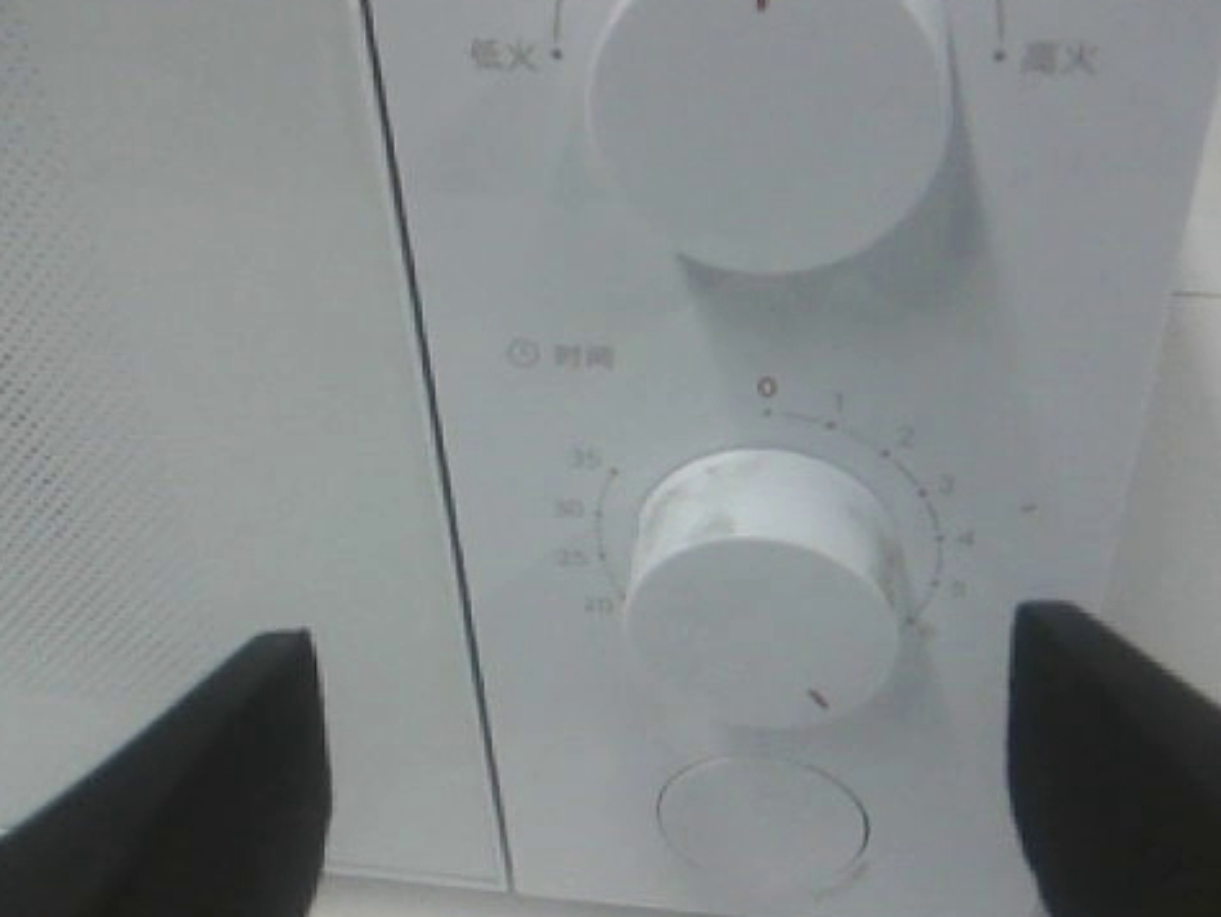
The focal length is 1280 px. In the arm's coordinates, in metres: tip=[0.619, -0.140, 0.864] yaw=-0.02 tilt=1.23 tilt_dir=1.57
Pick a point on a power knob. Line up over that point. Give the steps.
Power knob: at (771, 75)
Spot straight below the gripper: below the image
Error right in the image ≈ 0.014 m
Error up in the image ≈ 0.042 m
Image right, in the arm's axes = (cos(yaw), sin(yaw)) = (cos(-0.02), sin(-0.02)) = (1.000, -0.020)
Image up, in the arm's axes = (-sin(yaw), cos(yaw)) = (0.020, 1.000)
Move = error right × image right + error up × image up = 0.014 × (1.000, -0.020) + 0.042 × (0.020, 1.000) = (0.015, 0.042) m
New position = tip + move = (0.619, -0.140) + (0.015, 0.042) = (0.634, -0.098) m
Length of the move = √(0.015² + 0.042²) = 0.045 m
Lined up before moving (within 0.02 m)? 0.045 ≥ 0.02, so no
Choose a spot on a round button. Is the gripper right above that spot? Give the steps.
Round button: at (768, 820)
Spot straight below the gripper: below the image
Error right in the image ≈ 0.017 m
Error up in the image ≈ 0.046 m
Image right, in the arm's axes = (cos(yaw), sin(yaw)) = (cos(-0.02), sin(-0.02)) = (1.000, -0.020)
Image up, in the arm's axes = (-sin(yaw), cos(yaw)) = (0.020, 1.000)
Move = error right × image right + error up × image up = 0.017 × (1.000, -0.020) + 0.046 × (0.020, 1.000) = (0.018, 0.046) m
New position = tip + move = (0.619, -0.140) + (0.018, 0.046) = (0.637, -0.094) m
Length of the move = √(0.018² + 0.046²) = 0.049 m
Lined up (within 0.02 m)? 0.049 ≥ 0.02, so no
